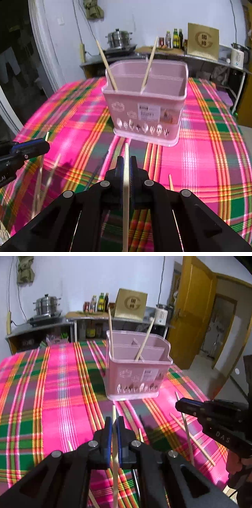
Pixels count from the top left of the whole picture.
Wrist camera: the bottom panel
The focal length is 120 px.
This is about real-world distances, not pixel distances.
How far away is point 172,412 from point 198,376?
6.975ft

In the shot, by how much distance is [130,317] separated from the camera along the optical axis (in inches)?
42.12

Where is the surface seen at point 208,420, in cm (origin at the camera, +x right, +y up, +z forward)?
(9.7, -4.1, 10.8)

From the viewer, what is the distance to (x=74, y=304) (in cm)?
111.6

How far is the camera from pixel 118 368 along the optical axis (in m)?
0.231

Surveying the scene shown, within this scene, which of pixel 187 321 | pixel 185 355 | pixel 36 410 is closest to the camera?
pixel 36 410

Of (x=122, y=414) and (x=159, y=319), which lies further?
(x=159, y=319)

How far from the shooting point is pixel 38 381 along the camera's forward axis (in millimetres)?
283

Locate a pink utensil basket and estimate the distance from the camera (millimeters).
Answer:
(137, 376), 258 millimeters

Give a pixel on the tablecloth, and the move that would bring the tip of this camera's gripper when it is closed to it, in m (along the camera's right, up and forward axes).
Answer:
(37, 401), offset (-0.202, -0.003, 0.104)

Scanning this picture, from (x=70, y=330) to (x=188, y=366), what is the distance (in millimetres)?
2011

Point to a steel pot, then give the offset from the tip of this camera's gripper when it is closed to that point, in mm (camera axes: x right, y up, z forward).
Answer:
(46,304), offset (-713, 810, 643)

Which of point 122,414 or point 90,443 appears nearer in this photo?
point 90,443

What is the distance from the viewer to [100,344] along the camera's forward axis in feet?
1.710

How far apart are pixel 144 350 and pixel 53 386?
0.254 meters

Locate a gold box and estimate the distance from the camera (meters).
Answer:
(131, 304), 0.964 meters

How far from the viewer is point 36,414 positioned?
0.676 feet

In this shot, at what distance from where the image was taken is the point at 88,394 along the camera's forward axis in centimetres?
28.3

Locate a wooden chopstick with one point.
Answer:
(114, 449)

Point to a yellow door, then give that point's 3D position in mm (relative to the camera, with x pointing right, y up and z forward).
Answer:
(192,314), at (957, 951, 1273)

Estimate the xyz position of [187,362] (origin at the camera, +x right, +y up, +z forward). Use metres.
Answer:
(1.111, 0.358, 1.917)

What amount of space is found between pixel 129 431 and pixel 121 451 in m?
0.024

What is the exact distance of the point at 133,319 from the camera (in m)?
1.087
